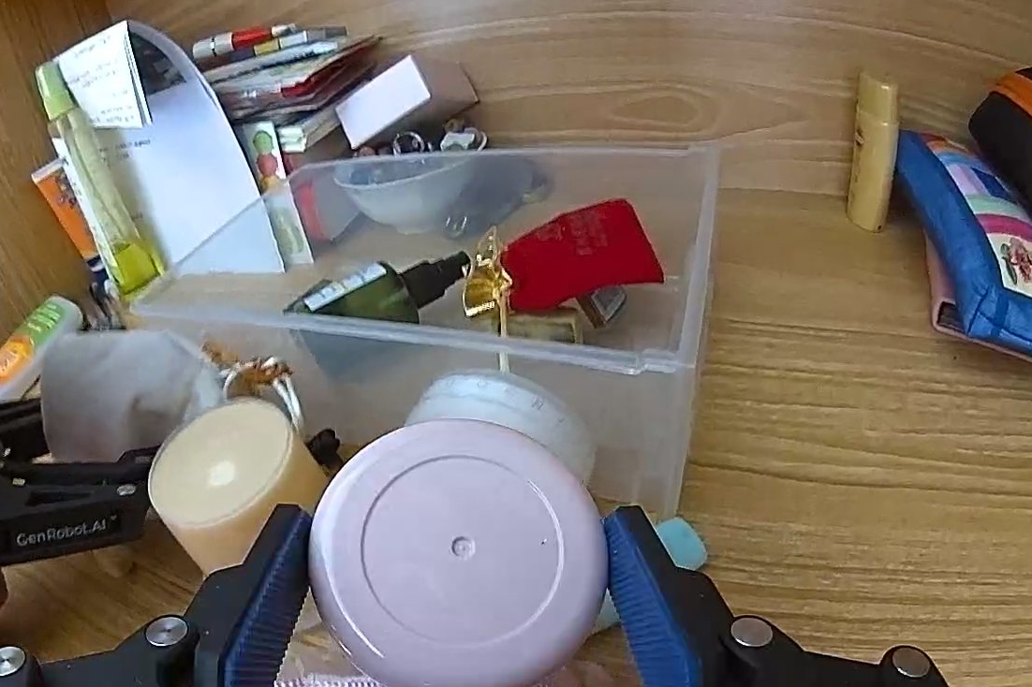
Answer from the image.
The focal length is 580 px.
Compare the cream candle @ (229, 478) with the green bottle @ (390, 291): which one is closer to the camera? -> The cream candle is closest.
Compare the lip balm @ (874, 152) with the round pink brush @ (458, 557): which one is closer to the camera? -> The round pink brush is closest.
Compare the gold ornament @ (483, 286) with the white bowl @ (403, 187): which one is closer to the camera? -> The gold ornament is closest.
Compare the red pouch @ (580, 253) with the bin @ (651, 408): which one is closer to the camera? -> The bin is closest.
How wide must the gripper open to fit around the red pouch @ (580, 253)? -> Probably around 2.5 in.
